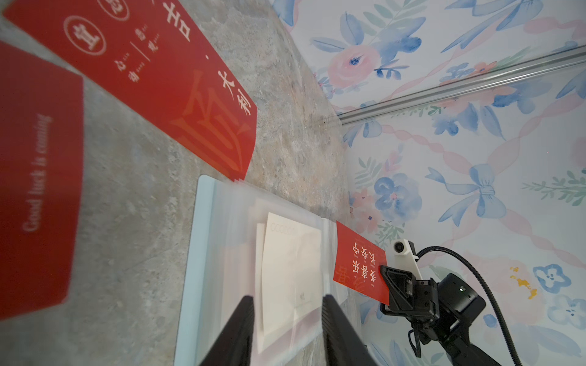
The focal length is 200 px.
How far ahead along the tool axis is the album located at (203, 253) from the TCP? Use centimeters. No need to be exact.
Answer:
4 centimeters
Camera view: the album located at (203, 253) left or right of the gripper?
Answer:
left
